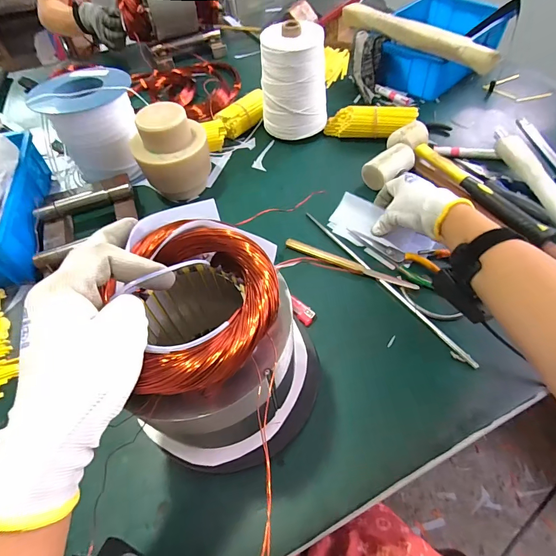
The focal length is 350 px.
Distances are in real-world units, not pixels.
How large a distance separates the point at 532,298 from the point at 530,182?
336 millimetres

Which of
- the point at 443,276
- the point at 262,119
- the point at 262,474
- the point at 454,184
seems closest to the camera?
the point at 262,474

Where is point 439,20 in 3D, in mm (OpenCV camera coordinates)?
(384, -613, 822)

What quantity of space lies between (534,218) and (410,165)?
7.45 inches

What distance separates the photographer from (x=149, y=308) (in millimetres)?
302

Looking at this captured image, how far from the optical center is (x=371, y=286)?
0.455 metres

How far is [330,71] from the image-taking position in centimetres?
78.7

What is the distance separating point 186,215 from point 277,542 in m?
0.296

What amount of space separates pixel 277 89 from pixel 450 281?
419 mm

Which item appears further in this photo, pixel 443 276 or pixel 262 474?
pixel 443 276

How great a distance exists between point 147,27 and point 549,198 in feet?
2.949

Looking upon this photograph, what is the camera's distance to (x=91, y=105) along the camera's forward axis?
529 millimetres

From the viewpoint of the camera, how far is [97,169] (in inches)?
23.02

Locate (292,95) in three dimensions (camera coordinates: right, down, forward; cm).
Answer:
(2.4, -30.5, 58.1)

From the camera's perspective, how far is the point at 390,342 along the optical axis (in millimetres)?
410

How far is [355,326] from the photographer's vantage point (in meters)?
0.429

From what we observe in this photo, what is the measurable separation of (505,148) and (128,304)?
603mm

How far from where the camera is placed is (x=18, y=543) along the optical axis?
174 mm

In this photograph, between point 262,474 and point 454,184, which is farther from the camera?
point 454,184

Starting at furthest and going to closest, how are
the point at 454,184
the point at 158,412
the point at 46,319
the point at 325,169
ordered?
the point at 325,169 → the point at 454,184 → the point at 158,412 → the point at 46,319

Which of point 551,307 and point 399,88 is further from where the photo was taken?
point 399,88

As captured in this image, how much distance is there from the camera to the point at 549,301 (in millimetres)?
266

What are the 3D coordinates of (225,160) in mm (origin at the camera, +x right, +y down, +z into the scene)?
(-94, -212, 630)
